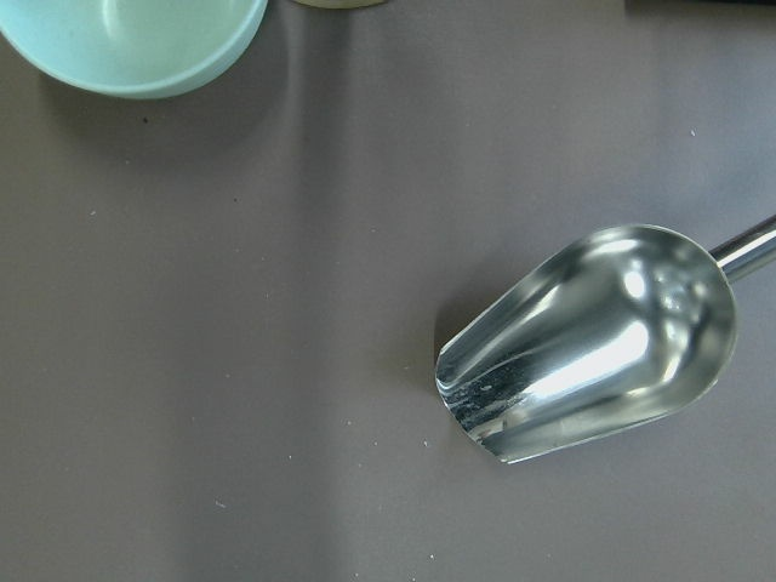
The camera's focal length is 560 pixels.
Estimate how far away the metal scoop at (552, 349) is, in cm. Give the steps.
Actual size ≈ 14.9 cm
Edges: (438, 388), (732, 290)
Size in pixels = sqrt((732 - 438)^2 + (388 - 290)^2) = 310 px
Depth = focal length * actual size / size in pixels = 560 * 14.9 / 310 = 26.9 cm
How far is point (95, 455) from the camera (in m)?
0.309
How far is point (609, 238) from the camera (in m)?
0.271
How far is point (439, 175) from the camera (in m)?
0.306
